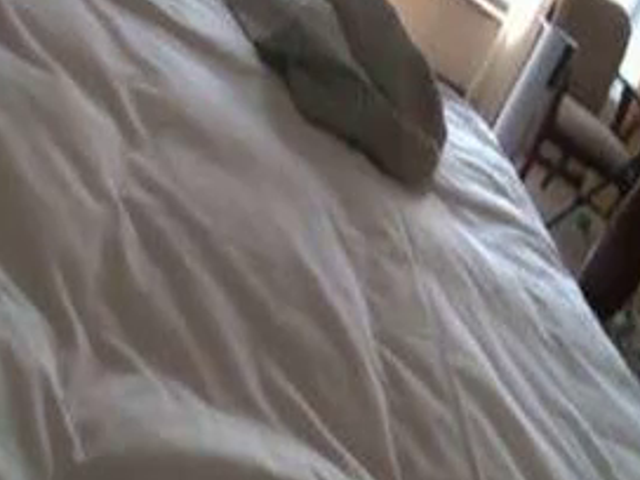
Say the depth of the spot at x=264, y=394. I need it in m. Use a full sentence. The distance from the camera to the spot at x=264, y=394 is 0.642 m.
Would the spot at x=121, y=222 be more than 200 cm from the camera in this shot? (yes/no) No.
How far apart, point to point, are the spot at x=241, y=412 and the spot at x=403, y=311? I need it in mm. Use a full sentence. The actual distance between the spot at x=241, y=412 and the spot at x=403, y=311 is close to 292 mm.
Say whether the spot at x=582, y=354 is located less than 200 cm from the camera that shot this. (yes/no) Yes.
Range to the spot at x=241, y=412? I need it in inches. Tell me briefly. The spot at x=241, y=412 sits 24.3 in from the camera.
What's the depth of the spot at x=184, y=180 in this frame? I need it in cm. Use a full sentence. The spot at x=184, y=180 appears at a camera distance of 79.4 cm.
